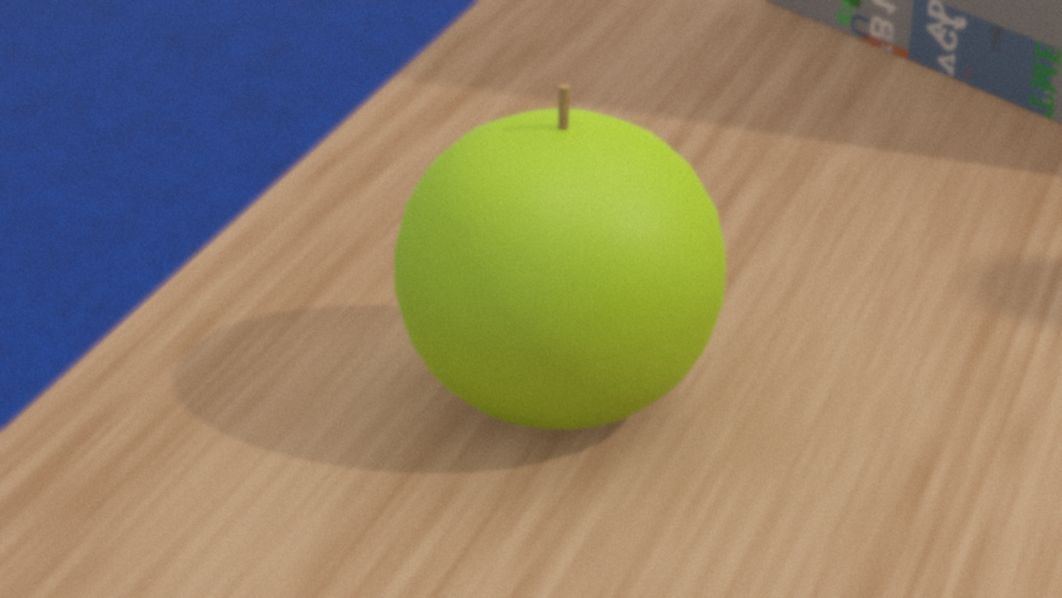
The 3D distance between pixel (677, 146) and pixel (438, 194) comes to 183 mm.
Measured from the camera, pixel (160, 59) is 3196 mm away.
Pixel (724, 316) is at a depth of 605 mm.
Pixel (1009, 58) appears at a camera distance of 726 mm.
